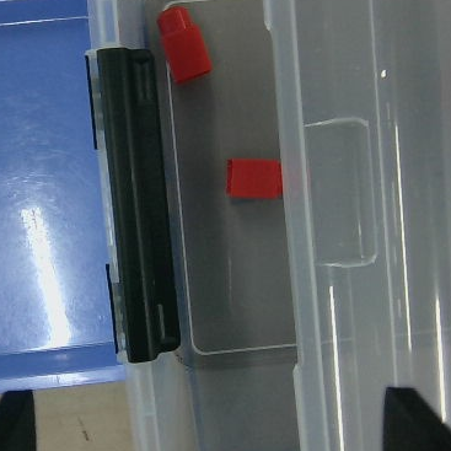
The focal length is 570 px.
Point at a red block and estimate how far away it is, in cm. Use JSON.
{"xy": [253, 178], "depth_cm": 45.5}
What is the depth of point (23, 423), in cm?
13.3
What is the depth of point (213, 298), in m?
0.49
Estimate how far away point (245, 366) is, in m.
0.50
